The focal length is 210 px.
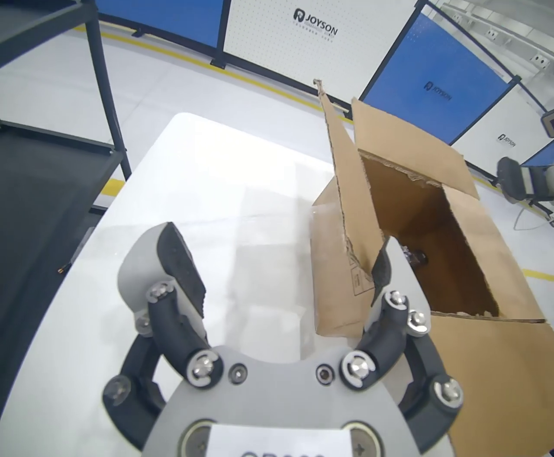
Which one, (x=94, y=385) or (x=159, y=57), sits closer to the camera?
(x=94, y=385)

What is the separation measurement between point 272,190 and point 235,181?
0.254 ft

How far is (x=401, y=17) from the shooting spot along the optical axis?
160.5 cm

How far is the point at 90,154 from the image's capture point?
553 millimetres

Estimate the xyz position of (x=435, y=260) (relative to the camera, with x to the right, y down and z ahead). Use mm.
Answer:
(298, 62, 390)

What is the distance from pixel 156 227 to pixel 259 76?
2525mm

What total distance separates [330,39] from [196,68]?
1.230 metres

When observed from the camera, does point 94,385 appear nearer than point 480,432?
No

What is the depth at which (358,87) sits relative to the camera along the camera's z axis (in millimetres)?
2094

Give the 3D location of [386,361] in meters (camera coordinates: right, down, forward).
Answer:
(0.032, 0.041, 0.061)

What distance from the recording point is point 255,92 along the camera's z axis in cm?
190.6

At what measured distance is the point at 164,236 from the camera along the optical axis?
9.3cm

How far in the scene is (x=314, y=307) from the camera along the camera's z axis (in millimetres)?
325

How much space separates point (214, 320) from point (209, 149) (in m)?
0.337

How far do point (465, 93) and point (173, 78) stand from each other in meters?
2.913

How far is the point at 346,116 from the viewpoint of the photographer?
7.533 feet

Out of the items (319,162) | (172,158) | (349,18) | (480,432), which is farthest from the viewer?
(349,18)

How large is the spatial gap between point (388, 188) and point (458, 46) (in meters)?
2.595

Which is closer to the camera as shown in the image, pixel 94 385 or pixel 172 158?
pixel 94 385

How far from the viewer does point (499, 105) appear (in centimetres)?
212.6

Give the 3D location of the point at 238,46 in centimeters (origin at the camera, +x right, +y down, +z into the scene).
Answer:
(-40.2, -168.2, 183.0)

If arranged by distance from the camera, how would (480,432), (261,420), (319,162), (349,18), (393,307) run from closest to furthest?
(261,420)
(393,307)
(480,432)
(319,162)
(349,18)

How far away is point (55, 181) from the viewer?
48.2 centimetres
